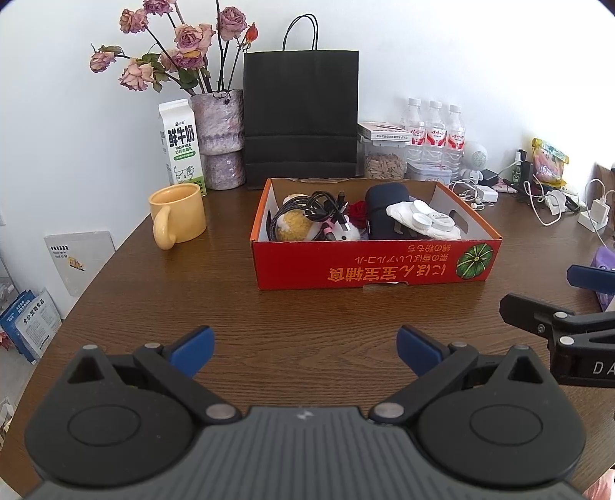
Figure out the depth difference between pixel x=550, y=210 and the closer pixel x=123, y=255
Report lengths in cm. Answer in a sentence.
My estimate is 17.5 cm.

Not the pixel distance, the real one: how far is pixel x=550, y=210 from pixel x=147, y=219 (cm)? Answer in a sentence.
It's about 106.0 cm.

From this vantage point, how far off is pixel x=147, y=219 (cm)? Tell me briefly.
Close to 54.7 cm.

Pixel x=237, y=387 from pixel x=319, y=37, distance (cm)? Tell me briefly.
Somewhere around 74.0 cm.

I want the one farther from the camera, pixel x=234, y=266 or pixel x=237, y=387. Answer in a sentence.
Pixel x=234, y=266 is further.

